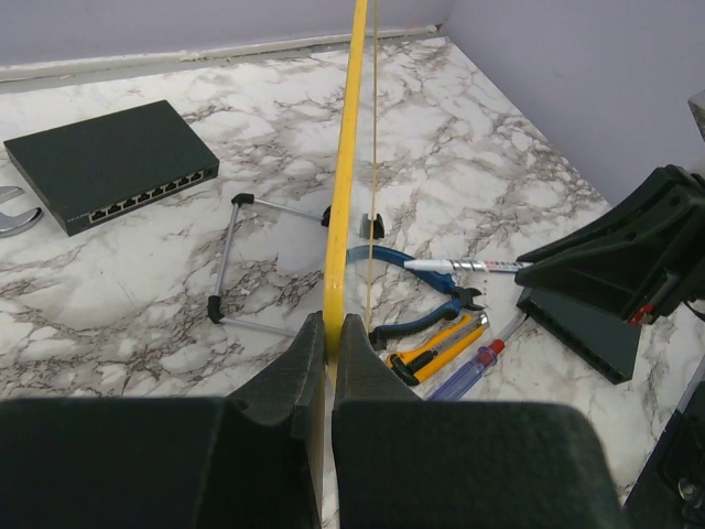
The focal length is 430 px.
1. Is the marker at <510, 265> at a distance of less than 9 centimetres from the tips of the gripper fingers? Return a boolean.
False
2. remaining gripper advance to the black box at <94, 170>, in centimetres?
Estimated 24.7 centimetres.
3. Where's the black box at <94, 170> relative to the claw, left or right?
Left!
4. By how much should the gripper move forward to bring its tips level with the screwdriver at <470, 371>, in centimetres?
Approx. 12.4 centimetres.
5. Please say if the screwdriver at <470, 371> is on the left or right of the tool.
Right, judging by the image.
